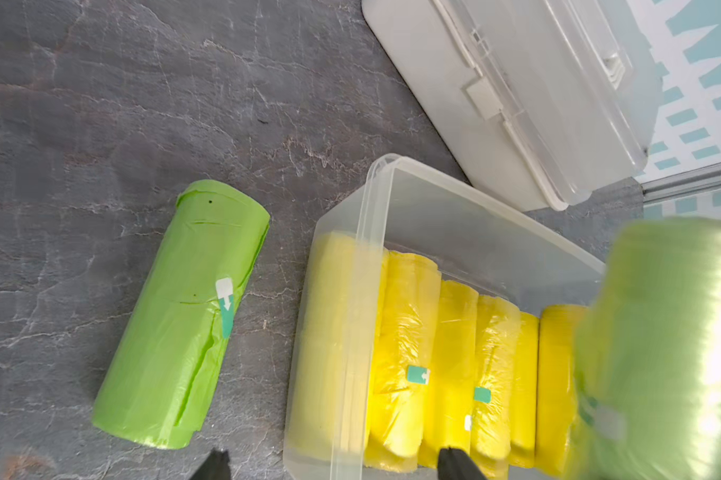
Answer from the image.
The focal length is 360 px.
> In pixel coordinates, is x of the green roll at pixel <154, 397> minus x of the slim yellow roll at pixel <560, 318> negative or positive?
negative
> Suppose you stand behind the camera facing the same way. Which shoulder, right or left, is the slim yellow roll at pixel <560, 318> farther from?
left
> From the camera's perspective, if the gripper moves sideways to knock the green roll at pixel <154, 397> aside, is the gripper side closest to the green roll at pixel <154, 397> its left or right?
left
> If I poke the storage box at pixel <518, 49> on its right side, will it slide toward the centre of the photo?
yes
